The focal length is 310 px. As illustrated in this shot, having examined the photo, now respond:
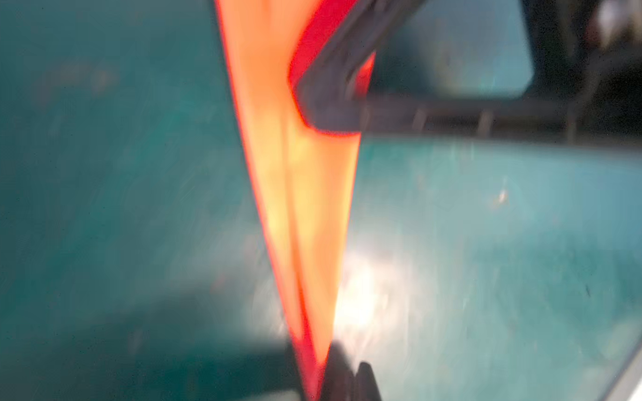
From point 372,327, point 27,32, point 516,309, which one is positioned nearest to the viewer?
point 27,32

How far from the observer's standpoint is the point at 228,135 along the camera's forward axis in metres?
0.086

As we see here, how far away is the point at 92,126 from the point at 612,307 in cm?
24.2

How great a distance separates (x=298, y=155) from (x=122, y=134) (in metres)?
0.042

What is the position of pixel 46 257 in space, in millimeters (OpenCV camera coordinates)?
(-58, 11, 74)

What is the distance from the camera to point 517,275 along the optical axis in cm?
13.1

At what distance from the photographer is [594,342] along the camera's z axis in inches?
6.12

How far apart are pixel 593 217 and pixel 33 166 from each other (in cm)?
22.3

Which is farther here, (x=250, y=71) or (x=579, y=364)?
(x=579, y=364)

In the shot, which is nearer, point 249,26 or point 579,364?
point 249,26

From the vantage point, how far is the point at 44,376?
0.247ft

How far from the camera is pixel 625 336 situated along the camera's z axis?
0.168m

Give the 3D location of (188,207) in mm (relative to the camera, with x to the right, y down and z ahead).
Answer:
(-33, 1, 83)

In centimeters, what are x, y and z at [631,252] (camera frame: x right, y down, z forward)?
(18.7, 2.9, 17.1)

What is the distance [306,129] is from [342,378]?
0.064m

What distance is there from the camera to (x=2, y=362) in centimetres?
7.3

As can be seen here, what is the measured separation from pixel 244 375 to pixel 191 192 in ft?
0.158

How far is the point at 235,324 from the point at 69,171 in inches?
2.01

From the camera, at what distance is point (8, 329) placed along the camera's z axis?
73mm

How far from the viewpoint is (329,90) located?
3.27 inches

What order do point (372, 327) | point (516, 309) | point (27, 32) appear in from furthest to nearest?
point (516, 309) → point (372, 327) → point (27, 32)

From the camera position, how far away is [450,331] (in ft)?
0.384

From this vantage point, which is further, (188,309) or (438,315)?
(438,315)
